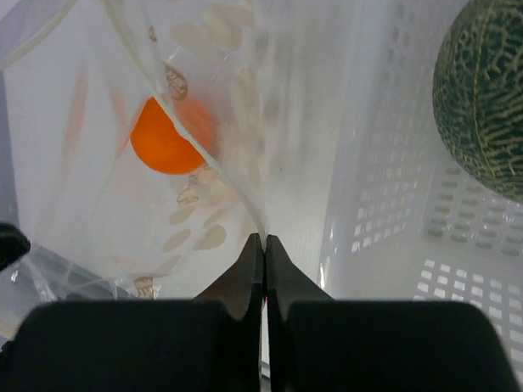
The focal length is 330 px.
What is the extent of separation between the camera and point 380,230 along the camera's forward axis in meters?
0.265

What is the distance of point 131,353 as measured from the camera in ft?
0.103

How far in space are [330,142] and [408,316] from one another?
0.255m

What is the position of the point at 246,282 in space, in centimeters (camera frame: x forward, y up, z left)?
(9.1, -2.4, 0.4)

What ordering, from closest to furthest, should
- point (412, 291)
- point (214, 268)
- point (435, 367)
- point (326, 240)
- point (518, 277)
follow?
point (435, 367) → point (518, 277) → point (412, 291) → point (326, 240) → point (214, 268)

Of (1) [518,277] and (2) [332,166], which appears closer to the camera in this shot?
(1) [518,277]

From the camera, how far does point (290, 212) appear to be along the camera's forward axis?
1.010 ft

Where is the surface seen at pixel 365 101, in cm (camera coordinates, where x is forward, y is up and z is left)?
(25.9, 7.4, -8.2)

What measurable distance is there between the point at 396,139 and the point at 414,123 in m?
0.017

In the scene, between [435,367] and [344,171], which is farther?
[344,171]

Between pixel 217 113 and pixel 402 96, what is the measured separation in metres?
0.164

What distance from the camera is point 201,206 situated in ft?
1.113

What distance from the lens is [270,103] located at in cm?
29.9

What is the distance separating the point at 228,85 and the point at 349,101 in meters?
0.115

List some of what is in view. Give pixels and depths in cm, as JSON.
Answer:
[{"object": "speckled green ball", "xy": [494, 103], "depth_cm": 12.8}]

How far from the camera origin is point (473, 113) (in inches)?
5.42

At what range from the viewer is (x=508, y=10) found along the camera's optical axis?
0.404 feet

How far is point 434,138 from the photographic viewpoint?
23.3 centimetres
